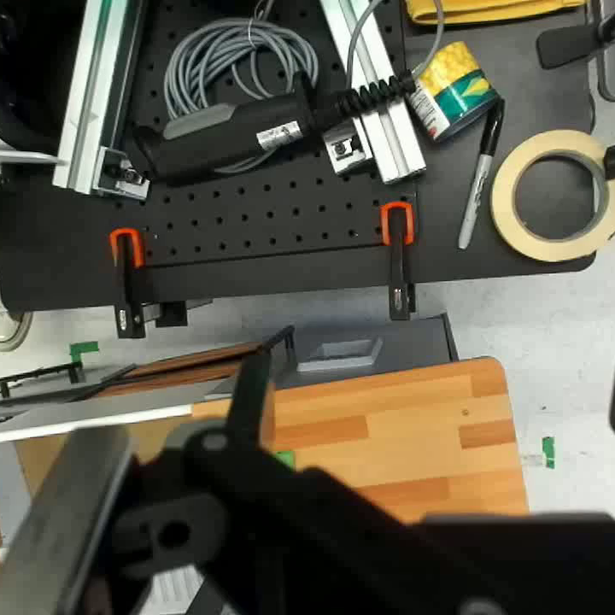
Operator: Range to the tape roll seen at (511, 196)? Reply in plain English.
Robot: Estimated at 537 millimetres.
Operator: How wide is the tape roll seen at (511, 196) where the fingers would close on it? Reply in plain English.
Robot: It measures about 108 millimetres.
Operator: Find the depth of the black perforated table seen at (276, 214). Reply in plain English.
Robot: Depth: 585 millimetres.
